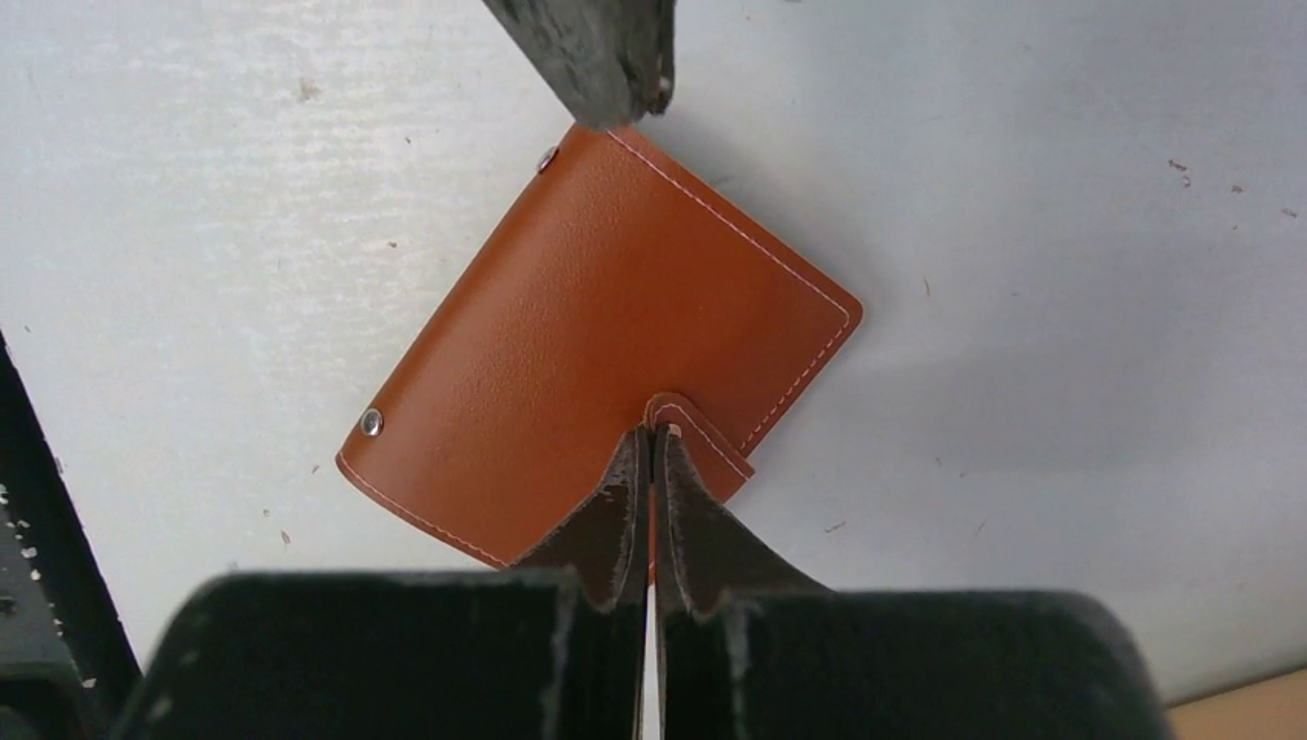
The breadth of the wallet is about 8.1 cm.
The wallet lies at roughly 14.6 cm from the camera.
